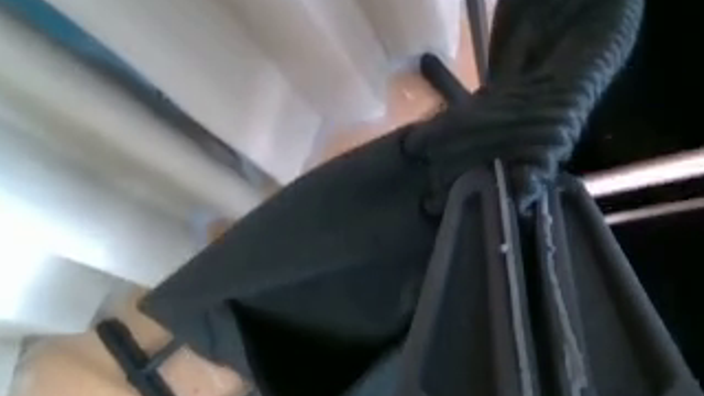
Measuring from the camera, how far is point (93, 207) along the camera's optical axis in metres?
1.076

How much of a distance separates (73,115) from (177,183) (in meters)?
0.290

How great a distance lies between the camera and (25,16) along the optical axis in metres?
0.742

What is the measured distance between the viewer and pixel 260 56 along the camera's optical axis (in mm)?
1063

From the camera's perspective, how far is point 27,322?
4.025 feet

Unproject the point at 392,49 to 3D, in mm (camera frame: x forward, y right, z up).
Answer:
(1317, 78, 270)

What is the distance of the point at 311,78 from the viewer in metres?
1.177

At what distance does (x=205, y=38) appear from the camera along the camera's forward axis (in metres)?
0.927

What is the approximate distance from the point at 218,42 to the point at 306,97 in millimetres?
302

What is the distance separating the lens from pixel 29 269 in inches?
45.66

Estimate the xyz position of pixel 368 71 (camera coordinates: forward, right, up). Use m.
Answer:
(1.246, 0.032, 0.216)

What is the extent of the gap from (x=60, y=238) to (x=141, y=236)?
20.1 centimetres

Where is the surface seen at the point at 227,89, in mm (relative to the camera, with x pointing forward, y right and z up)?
(1015, -164, 147)

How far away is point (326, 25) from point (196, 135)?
26.2cm

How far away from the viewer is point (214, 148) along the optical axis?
46.50 inches

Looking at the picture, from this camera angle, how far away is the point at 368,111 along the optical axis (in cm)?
135.4
